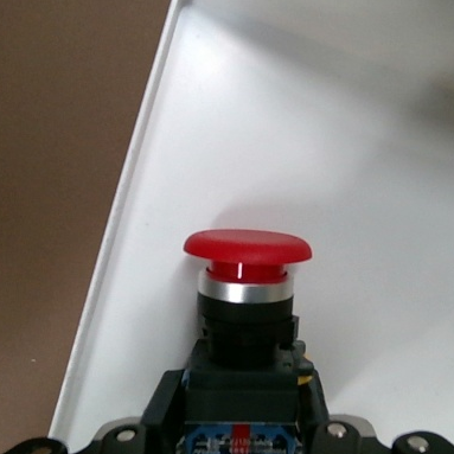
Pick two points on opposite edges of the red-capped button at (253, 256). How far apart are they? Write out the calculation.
Actual span ≈ 3.5 cm
Endpoints: (187, 253), (306, 259)
Span in the image = √((306 - 187)² + (259 - 253)²) = 119 px
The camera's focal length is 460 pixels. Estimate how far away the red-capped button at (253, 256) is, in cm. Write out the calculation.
Depth = focal length × actual span / span in the image = 460 × 3.5 / 119 = 13.5 cm
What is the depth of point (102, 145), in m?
0.289
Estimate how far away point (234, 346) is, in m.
0.132
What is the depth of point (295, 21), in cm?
14.2
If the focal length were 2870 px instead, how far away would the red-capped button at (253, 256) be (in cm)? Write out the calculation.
Depth = focal length × actual span / span in the image = 2870 × 3.5 / 119 = 84.4 cm
